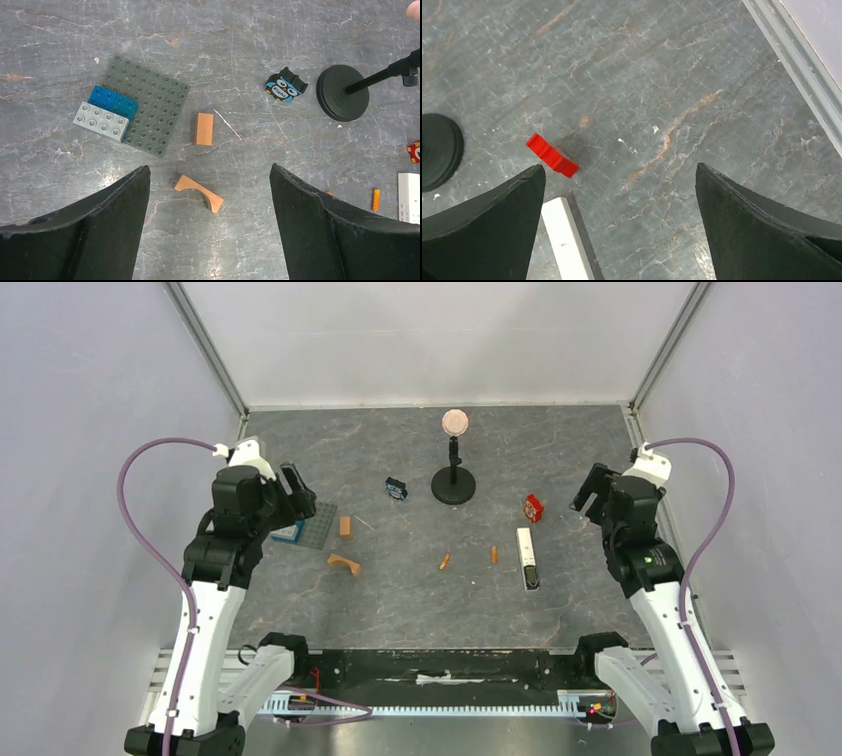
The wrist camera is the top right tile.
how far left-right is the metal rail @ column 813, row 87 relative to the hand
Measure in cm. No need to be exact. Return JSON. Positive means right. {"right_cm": 24}
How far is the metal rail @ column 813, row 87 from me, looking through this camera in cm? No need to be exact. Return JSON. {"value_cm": 37}
